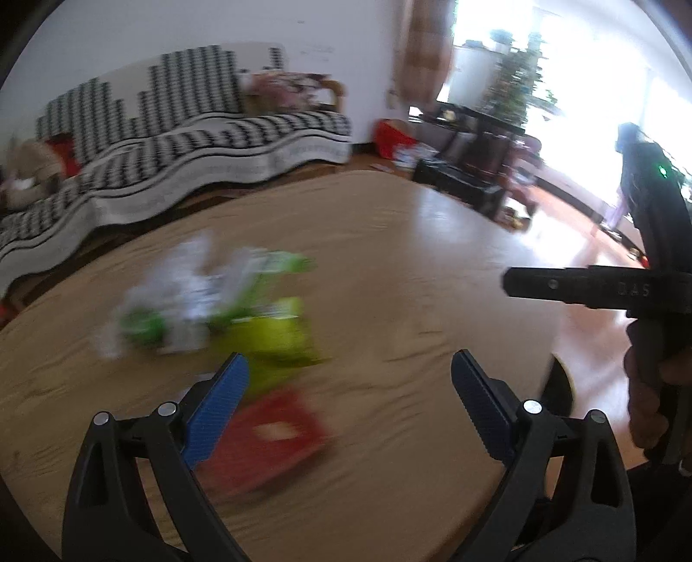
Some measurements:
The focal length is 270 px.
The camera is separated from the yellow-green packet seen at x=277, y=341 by 19.1 cm.
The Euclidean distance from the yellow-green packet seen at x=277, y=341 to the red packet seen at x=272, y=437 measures 7.2 cm.
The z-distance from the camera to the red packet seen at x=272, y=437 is 15.5 cm.
